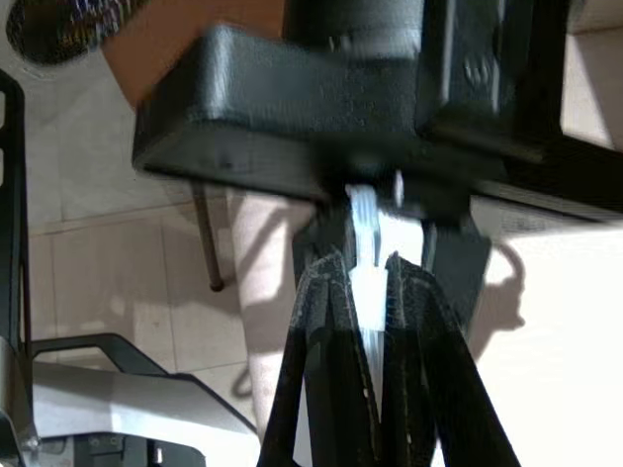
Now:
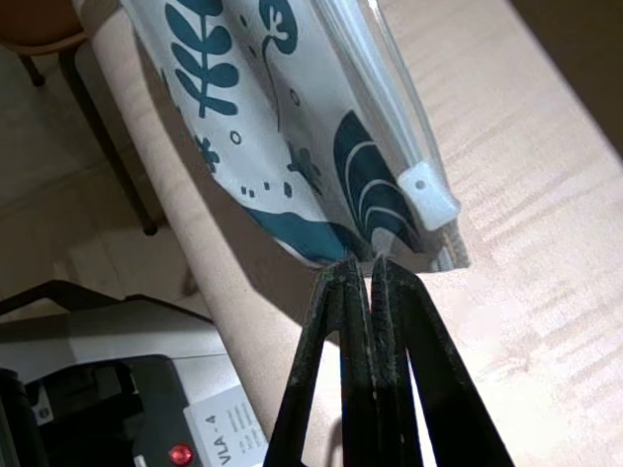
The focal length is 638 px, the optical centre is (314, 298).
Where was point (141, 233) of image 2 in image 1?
[208, 287]
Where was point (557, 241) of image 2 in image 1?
out of view
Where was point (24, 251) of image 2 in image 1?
[89, 270]
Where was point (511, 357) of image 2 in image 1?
out of view
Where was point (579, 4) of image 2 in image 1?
out of view
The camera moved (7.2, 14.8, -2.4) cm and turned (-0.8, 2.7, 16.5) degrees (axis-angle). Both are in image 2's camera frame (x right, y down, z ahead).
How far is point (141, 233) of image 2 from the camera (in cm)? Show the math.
In image 1: (208, 287)
Lens distortion: small
Corrected for the turn = (208, 287) rotated by (0.8, -2.7, -16.5) degrees = (177, 313)
Parallax in y = 313 − 233 = 80 px
Pixels from centre = 313 − 298 = 15 px
Depth = (focal length × move down − pixels from centre × move ahead) ÷ parallax = (638 × 14.8 − 15 × (-2.4)) ÷ 80 = (9442.4 − (-36)) ÷ 80 = 9478.4 ÷ 80 = 118.5 cm
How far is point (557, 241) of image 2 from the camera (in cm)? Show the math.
In image 1: out of view, so can't triangulate
Depth ≈ 30.2 cm
